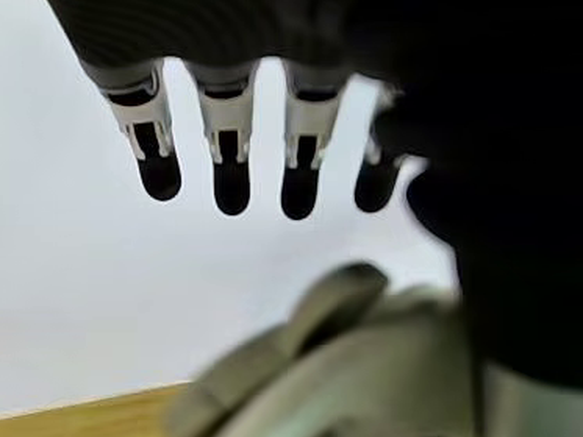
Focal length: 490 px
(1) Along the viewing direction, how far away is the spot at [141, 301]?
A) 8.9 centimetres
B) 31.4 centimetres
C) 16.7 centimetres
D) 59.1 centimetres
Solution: C
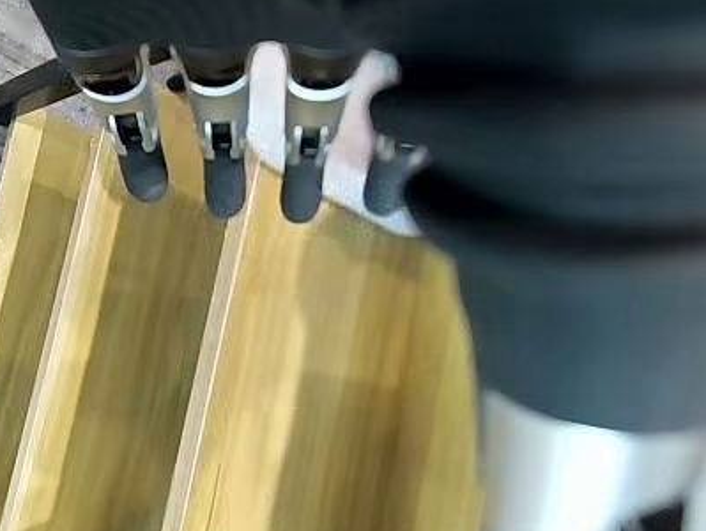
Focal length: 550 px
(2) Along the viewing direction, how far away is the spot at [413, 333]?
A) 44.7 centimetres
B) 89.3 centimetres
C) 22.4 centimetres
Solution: A
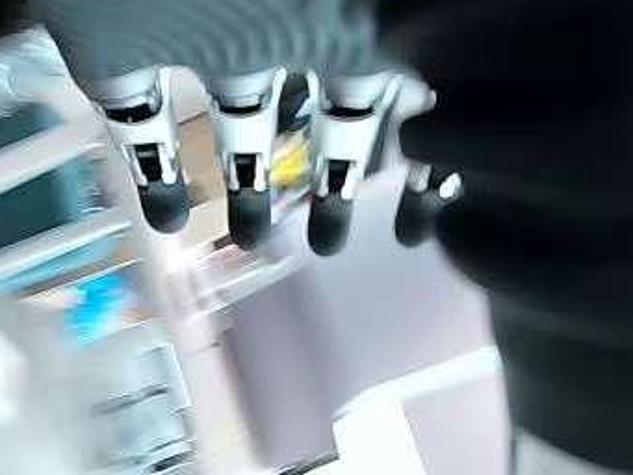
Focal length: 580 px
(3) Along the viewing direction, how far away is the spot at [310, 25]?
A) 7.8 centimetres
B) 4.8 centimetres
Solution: A
